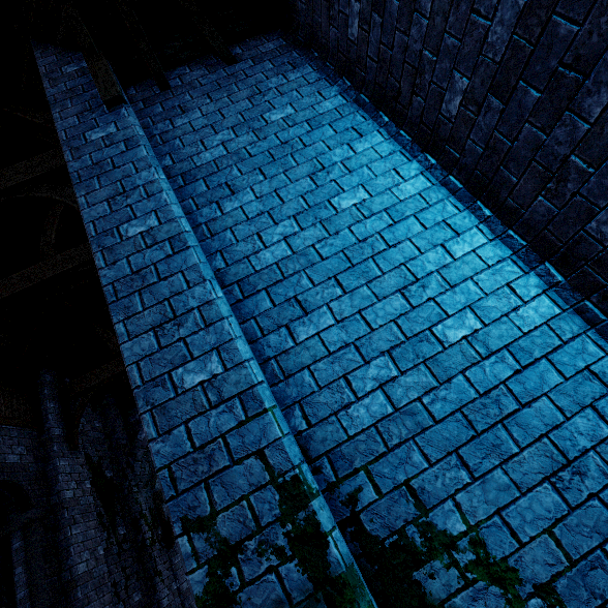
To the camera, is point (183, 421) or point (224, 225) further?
point (224, 225)

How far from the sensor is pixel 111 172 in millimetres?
3192

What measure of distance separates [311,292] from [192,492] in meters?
1.65

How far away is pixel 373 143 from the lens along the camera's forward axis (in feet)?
11.6

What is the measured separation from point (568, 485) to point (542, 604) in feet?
2.18

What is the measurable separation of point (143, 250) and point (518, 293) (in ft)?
10.1

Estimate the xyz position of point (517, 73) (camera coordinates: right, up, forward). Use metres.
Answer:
(1.45, 1.56, 2.29)

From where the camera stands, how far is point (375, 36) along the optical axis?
3.29 metres

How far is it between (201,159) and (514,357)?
351cm

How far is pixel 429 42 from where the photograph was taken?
9.14 feet

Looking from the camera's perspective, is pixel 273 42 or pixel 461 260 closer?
pixel 461 260

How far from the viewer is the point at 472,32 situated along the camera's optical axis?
2.43 metres

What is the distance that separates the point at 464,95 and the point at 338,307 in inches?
78.9

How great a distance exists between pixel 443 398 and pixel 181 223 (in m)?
2.51

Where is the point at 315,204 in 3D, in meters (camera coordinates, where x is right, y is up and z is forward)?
(0.11, 0.97, 3.22)

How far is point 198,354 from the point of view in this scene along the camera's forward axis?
90.8 inches

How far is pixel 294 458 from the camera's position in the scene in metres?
1.99

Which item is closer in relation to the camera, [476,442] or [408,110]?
[476,442]

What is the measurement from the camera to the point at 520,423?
2.26 m

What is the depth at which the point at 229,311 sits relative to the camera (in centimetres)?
248

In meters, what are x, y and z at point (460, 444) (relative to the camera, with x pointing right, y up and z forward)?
(1.04, -0.93, 2.22)

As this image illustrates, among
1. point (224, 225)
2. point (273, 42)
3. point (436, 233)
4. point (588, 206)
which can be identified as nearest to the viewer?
point (588, 206)

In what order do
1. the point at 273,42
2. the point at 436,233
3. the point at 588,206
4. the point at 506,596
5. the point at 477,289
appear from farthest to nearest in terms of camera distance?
the point at 273,42 → the point at 436,233 → the point at 477,289 → the point at 588,206 → the point at 506,596
